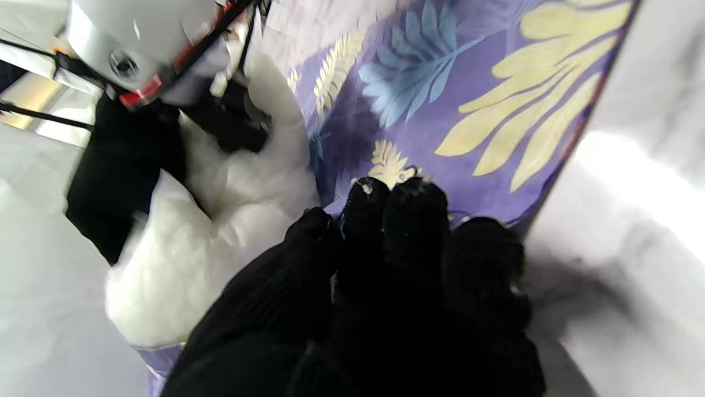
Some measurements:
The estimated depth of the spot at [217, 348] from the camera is seven centimetres.
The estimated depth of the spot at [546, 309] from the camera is ten centimetres.
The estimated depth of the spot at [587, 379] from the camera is eight centimetres.
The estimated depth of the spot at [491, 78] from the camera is thirteen centimetres.
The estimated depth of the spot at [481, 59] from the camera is fourteen centimetres.
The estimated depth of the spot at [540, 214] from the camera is ten centimetres.
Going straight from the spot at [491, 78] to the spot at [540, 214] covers seven centimetres.
